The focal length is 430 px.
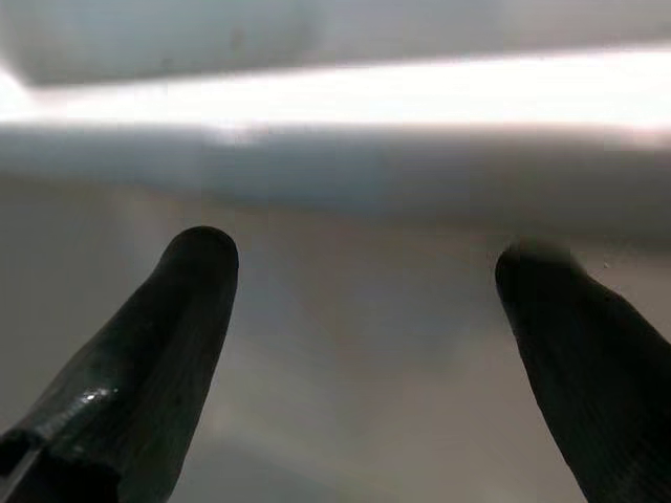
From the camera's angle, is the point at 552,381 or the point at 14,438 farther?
the point at 552,381

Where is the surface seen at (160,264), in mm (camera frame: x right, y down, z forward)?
(-34, 3, 82)

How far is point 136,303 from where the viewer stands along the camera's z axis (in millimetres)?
66

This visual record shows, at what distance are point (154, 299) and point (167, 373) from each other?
13mm

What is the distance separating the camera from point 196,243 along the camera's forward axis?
8.9cm

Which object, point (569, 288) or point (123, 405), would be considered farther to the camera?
point (569, 288)

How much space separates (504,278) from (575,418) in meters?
0.03

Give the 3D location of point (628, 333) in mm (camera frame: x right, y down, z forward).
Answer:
(46, 13, 66)

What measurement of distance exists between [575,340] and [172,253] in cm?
7.6

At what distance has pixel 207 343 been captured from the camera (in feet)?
0.24

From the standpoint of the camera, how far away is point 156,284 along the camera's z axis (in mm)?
71

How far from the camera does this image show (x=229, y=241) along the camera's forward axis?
0.325 feet

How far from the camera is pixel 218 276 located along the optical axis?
0.08 m

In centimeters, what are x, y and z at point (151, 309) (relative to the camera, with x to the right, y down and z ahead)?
(-2.9, 0.9, 6.5)

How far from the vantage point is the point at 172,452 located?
0.214 ft

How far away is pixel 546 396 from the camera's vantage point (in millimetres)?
77

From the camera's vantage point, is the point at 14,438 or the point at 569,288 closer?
the point at 14,438

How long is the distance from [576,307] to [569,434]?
0.02m

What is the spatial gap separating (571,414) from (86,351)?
7.6 cm

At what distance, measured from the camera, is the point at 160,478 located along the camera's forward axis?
0.207 ft
